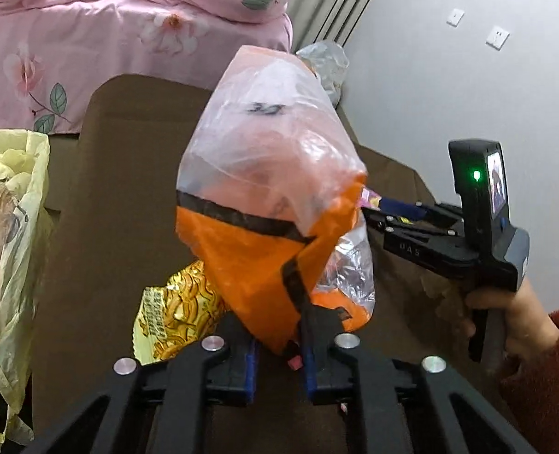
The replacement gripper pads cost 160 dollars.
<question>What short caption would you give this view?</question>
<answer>Gripper with a crumpled orange wrapper</answer>
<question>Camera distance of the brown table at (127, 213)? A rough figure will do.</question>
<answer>168 millimeters</answer>
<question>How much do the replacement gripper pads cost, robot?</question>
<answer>The replacement gripper pads cost 160 dollars.</answer>
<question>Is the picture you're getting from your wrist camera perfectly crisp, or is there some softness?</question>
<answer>Somewhat soft and blurry</answer>
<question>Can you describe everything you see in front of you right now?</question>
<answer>A crumpled plastic wrapper, clear with orange and black parts, is held up in front of my black gripper over a brown surface with a shiny yellow packet on it. On the right, a hand holds a black device with a small green light. A pink floral cloth is at the back, a pale bag-lined container is on the left, and a light-coloured wall is on the right.</answer>
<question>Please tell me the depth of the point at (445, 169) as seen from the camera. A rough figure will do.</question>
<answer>905 millimeters</answer>
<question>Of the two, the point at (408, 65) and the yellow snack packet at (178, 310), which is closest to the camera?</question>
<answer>the yellow snack packet at (178, 310)</answer>
